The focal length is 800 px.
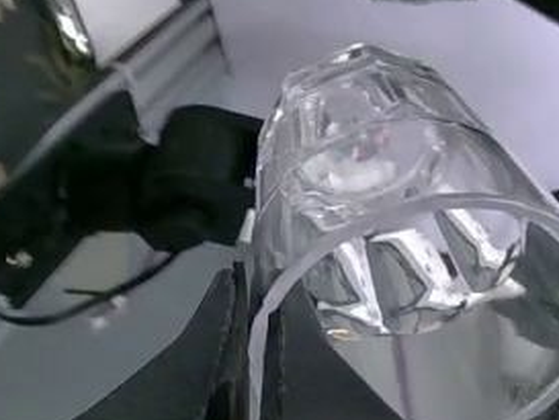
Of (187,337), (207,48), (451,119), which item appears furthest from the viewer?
(207,48)

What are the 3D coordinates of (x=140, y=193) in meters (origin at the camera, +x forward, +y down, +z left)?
(0.516, -0.011, 0.089)

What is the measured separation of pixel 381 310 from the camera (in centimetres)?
15.9

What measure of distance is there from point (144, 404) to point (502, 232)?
0.09 metres

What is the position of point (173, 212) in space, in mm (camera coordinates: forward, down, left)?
(503, 1, 66)

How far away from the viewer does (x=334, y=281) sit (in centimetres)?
15.7

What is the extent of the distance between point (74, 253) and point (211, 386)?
1.648 feet

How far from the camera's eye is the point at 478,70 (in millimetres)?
744

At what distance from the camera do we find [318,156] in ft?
0.45

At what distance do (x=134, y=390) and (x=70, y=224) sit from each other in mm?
482

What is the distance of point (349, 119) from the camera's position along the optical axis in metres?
0.15

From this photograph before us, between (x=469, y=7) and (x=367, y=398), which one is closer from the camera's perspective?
(x=367, y=398)

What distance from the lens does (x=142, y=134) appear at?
0.65 m

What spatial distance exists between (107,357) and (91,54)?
0.758ft

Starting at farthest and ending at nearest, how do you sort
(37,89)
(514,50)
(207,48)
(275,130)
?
(207,48), (514,50), (37,89), (275,130)

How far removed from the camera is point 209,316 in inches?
4.63

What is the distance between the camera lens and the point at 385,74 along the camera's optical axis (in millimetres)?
164

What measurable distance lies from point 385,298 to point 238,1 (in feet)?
2.17

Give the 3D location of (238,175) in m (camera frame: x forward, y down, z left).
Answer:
(0.501, -0.022, 0.025)

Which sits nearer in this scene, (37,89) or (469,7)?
(37,89)

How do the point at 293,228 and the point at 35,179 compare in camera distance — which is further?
the point at 35,179

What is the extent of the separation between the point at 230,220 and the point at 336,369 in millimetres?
412

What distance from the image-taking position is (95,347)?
608 mm
